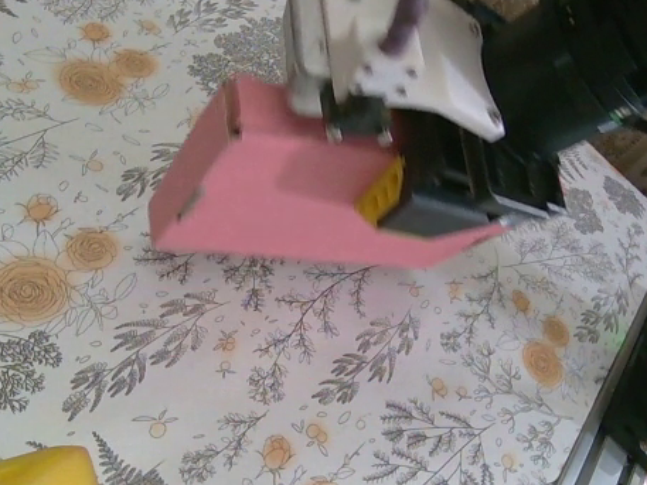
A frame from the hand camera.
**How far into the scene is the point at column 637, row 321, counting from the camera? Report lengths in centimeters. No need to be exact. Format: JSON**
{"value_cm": 50}

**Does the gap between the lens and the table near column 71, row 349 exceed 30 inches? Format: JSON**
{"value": false}

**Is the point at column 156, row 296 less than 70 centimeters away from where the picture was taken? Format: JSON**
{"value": true}

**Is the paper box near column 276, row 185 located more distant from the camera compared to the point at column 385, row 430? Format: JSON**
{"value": false}

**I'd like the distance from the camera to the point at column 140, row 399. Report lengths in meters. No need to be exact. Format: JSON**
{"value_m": 0.30}

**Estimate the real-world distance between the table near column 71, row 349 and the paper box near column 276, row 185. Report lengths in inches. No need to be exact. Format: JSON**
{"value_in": 6}

